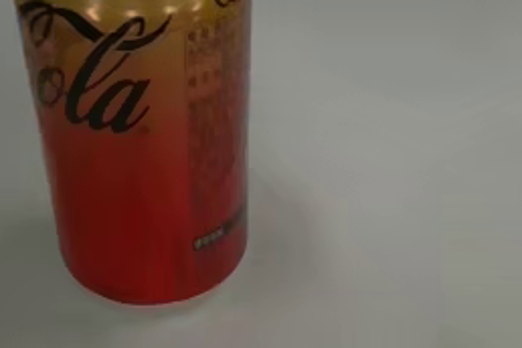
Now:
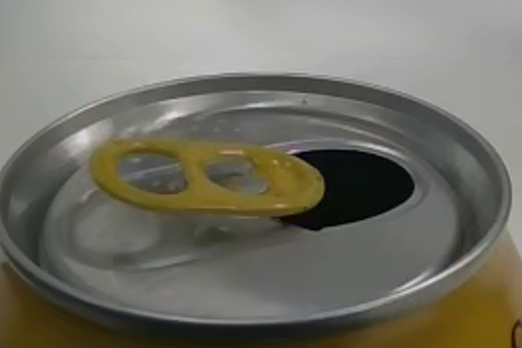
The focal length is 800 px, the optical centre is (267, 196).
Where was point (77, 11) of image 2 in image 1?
out of view
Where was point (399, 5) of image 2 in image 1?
out of view
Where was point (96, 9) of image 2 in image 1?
out of view
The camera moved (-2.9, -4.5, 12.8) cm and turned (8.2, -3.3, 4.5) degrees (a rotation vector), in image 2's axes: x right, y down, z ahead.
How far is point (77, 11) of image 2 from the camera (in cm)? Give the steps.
In image 1: out of view, so can't triangulate
Depth by eye ≈ 54.6 cm
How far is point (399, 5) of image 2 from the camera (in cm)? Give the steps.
In image 1: out of view, so can't triangulate
Depth by eye ≈ 52.7 cm
